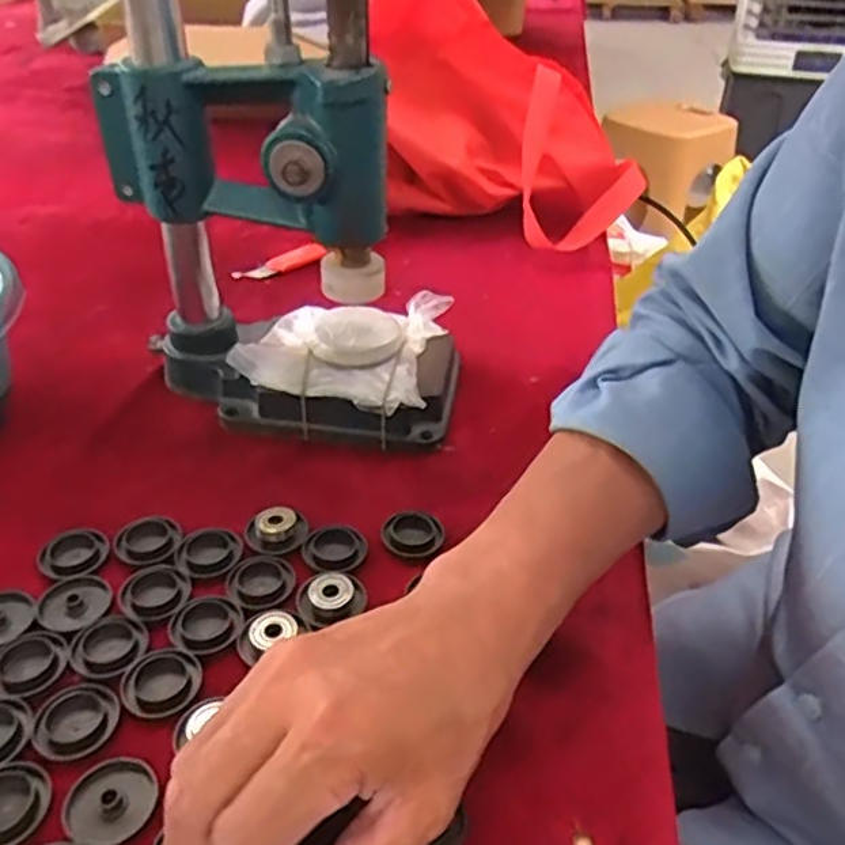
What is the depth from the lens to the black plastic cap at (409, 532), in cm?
41.0
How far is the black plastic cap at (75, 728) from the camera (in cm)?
31.7
